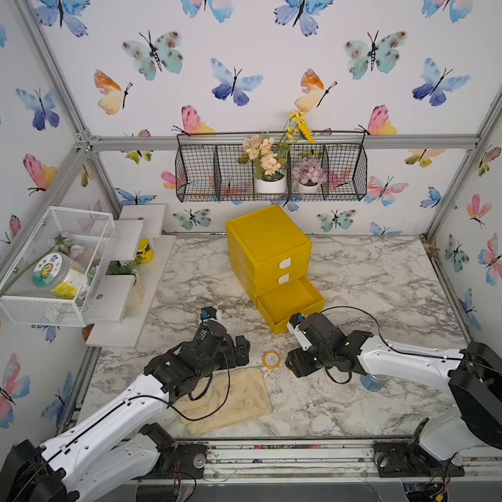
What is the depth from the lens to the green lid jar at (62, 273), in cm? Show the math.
Physical size ≈ 6.6 cm
Edge pixels: (55, 288), (68, 258)
Apparent size = √((68 - 55)² + (288 - 258)²) = 33 px
Focal length ≈ 320 px
Distance = focal length × physical size / apparent size = 320 × 6.6 / 33 = 64.0 cm
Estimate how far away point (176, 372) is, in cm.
56.8
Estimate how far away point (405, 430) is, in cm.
80.1
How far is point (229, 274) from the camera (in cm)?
111.8
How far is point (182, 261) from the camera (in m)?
1.16
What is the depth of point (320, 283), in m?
1.10
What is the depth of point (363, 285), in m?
1.09
